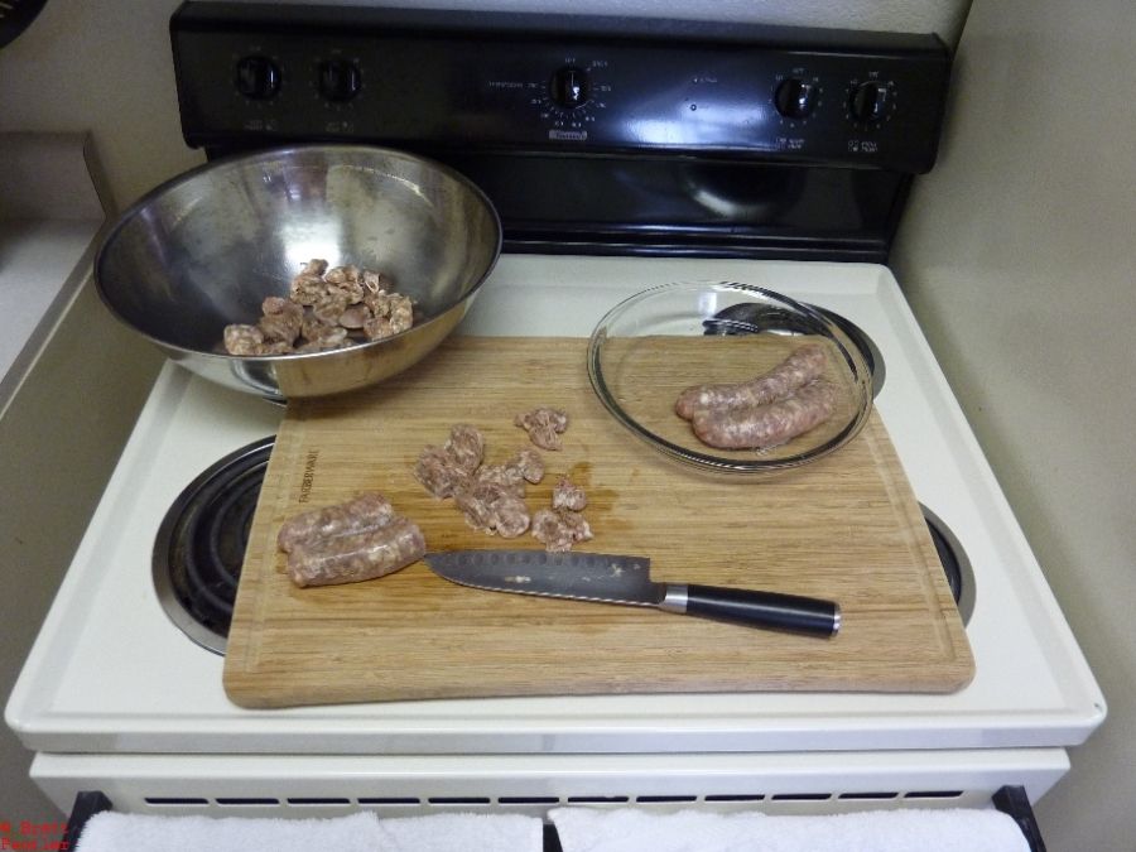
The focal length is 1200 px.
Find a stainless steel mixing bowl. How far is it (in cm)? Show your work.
Location: (269, 244)
Edge pixels: (95, 278), (500, 232)
Size in pixels = sqrt((500 - 95)**2 + (278 - 232)**2) = 408 px
Actual size ~ 38.0 cm
Depth = focal length * actual size / size in pixels = 1200 * 38.0 / 408 = 111.8 cm
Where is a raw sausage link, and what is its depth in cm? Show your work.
Location: (766, 419)
Edge pixels: (698, 438), (834, 402)
Size in pixels = sqrt((834 - 698)**2 + (438 - 402)**2) = 141 px
Actual size ~ 12.2 cm
Depth = focal length * actual size / size in pixels = 1200 * 12.2 / 141 = 103.8 cm
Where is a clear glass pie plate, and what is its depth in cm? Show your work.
Location: (720, 357)
Edge pixels: (588, 347), (871, 398)
Size in pixels = sqrt((871 - 588)**2 + (398 - 347)**2) = 288 px
Actual size ~ 27.1 cm
Depth = focal length * actual size / size in pixels = 1200 * 27.1 / 288 = 112.9 cm
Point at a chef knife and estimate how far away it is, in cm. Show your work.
Location: (630, 588)
Edge pixels: (426, 558), (838, 619)
Size in pixels = sqrt((838 - 426)**2 + (619 - 558)**2) = 416 px
Actual size ~ 31.8 cm
Depth = focal length * actual size / size in pixels = 1200 * 31.8 / 416 = 91.7 cm
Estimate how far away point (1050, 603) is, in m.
0.949
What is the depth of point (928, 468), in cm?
105.2
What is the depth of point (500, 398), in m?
1.072
